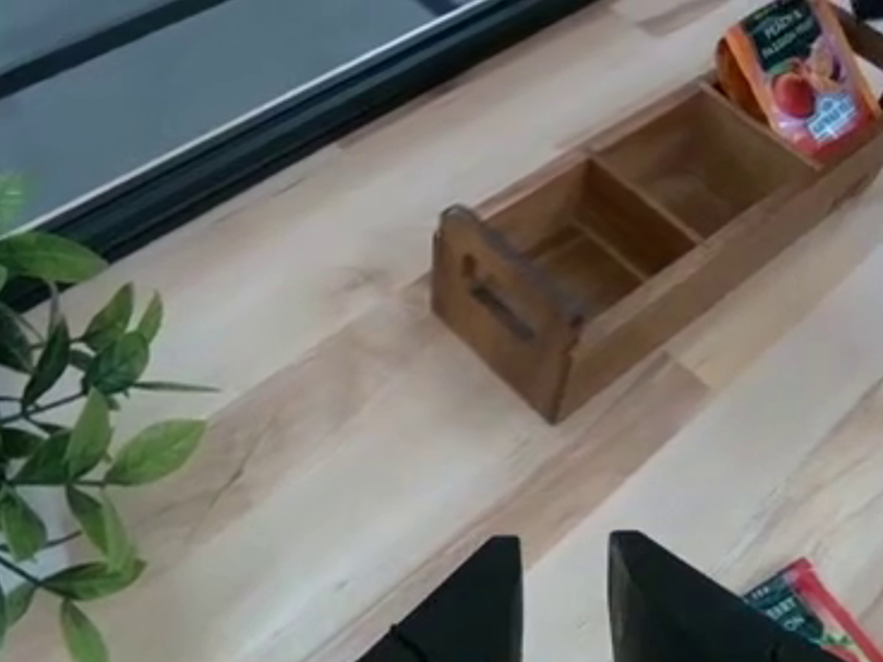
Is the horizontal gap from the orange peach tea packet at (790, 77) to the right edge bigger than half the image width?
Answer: no
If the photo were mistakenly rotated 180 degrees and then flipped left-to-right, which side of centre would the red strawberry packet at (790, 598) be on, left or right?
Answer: right
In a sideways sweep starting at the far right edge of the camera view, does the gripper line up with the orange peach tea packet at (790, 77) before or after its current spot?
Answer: before
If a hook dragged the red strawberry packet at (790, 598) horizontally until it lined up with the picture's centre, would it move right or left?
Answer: left
